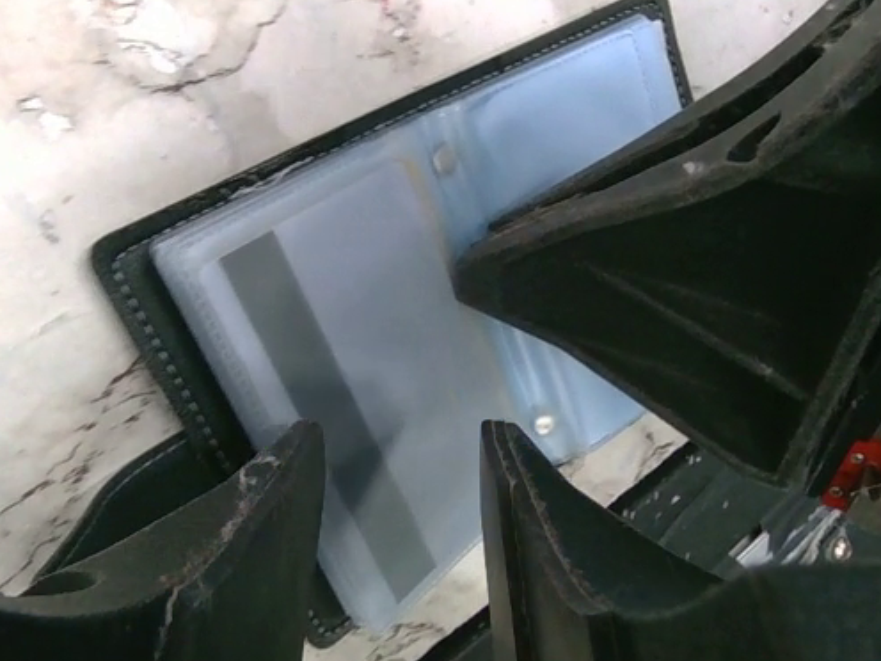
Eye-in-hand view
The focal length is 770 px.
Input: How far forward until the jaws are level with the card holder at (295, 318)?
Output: The card holder at (295, 318) is 0.022 m ahead.
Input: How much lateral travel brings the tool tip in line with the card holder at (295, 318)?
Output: 0.022 m to the left.
